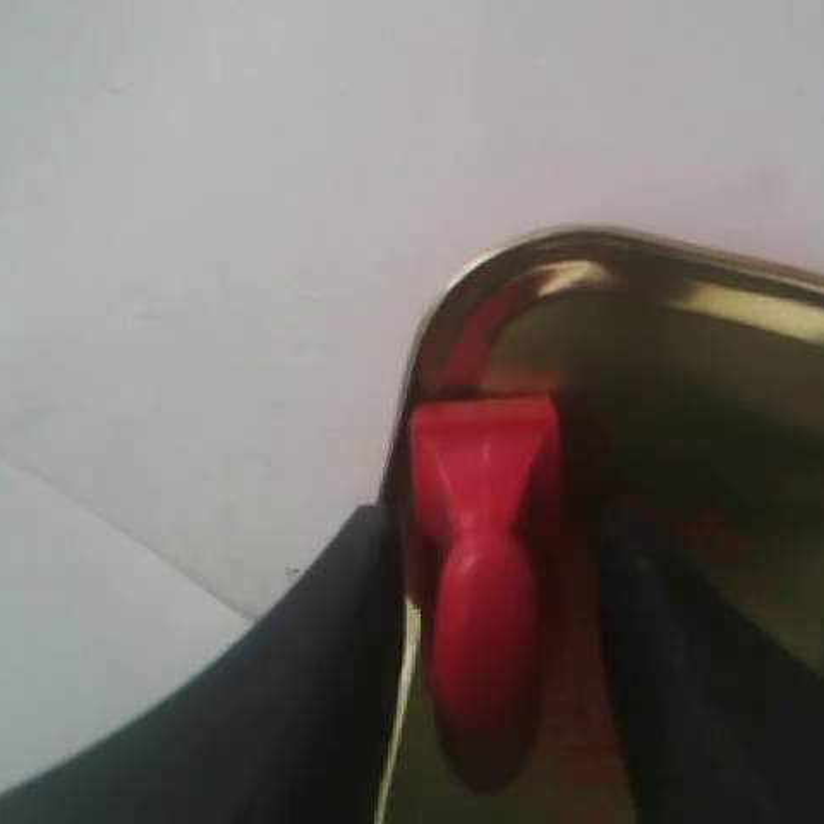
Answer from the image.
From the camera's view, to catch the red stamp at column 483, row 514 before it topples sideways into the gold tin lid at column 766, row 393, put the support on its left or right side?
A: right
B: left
A: right
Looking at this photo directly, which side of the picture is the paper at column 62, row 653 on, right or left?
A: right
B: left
B: left
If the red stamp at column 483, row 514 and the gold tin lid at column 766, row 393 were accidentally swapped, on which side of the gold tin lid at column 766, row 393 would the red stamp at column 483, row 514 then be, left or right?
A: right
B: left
A: right
